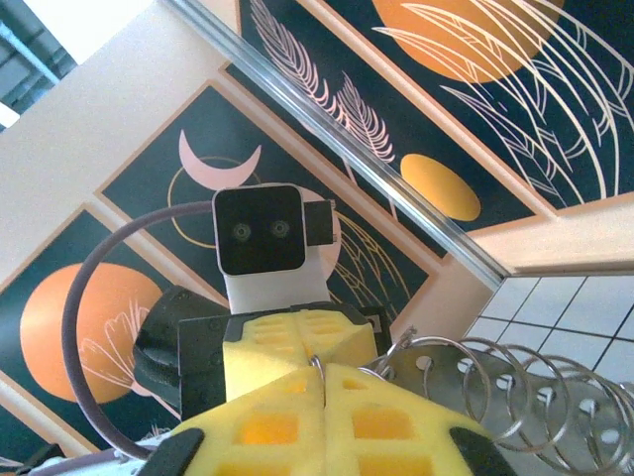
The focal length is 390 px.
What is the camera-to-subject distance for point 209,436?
62 mm

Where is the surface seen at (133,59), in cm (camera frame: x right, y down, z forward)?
(-37.2, -37.1, 78.6)

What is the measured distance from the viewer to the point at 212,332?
0.175 m

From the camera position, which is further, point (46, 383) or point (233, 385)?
point (46, 383)

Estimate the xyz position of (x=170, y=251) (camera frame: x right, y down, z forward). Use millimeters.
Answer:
(-284, 18, 762)

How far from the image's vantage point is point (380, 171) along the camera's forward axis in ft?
2.665

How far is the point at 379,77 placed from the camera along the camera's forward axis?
59.3 centimetres

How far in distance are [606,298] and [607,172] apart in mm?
183

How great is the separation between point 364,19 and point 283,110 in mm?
333

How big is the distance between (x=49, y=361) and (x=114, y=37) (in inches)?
25.28

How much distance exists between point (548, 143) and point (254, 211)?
0.433 meters

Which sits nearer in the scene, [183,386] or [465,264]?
[183,386]

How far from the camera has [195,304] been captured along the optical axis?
0.866 ft

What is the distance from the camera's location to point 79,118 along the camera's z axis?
75.9cm

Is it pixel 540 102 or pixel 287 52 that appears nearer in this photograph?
pixel 540 102

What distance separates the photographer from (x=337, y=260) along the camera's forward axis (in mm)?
811

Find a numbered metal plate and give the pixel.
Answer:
(539, 393)

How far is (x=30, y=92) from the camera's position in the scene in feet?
7.647
